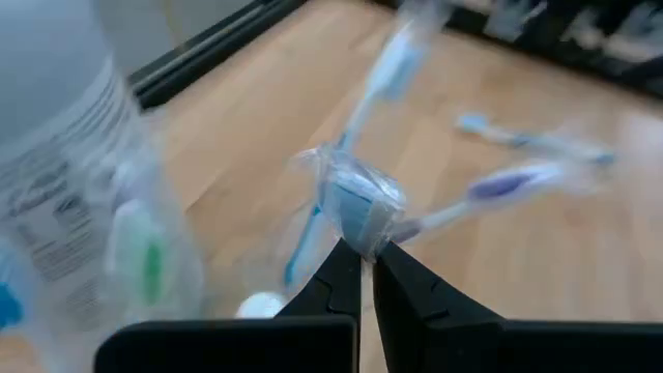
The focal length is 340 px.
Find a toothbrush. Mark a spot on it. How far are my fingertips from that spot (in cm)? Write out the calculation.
Where the fingertips would meet: pixel (365, 248), depth ≈ 11.0 cm
Toothbrush: pixel (474, 124), depth ≈ 40.1 cm
Forward = object depth - fingertip depth = 40.1 - 11.0 = 29.1 cm
Right of the fingertips ≈ 15.9 cm
Down from the fingertips ≈ -9.7 cm
Total distance = √(forward² + right² + down²) = √(29.1² + 15.9² + (-9.7)²) = 34.6 cm
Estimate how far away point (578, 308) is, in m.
0.27
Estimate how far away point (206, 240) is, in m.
0.27
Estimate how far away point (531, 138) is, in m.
0.40
